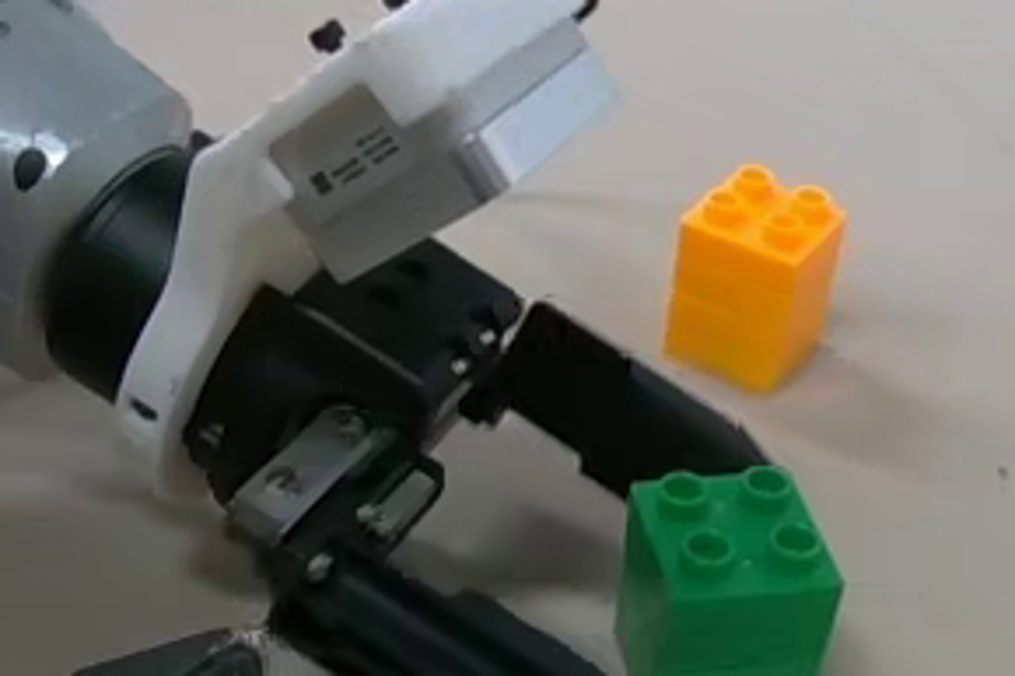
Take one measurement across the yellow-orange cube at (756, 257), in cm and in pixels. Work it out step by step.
Real size ≈ 4.9 cm
Endpoints: (728, 382), (775, 177)
Apparent size = √((775 - 728)² + (382 - 177)²) = 210 px
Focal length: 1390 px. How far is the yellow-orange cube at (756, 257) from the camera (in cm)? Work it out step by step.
Distance = focal length · real size / apparent size = 1390 · 4.9 / 210 = 32.4 cm
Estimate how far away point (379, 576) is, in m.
0.222
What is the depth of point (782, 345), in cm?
32.0
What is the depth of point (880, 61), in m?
0.497
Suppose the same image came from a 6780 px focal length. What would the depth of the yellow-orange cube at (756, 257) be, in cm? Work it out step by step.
Distance = focal length · real size / apparent size = 6780 · 4.9 / 210 = 158.2 cm
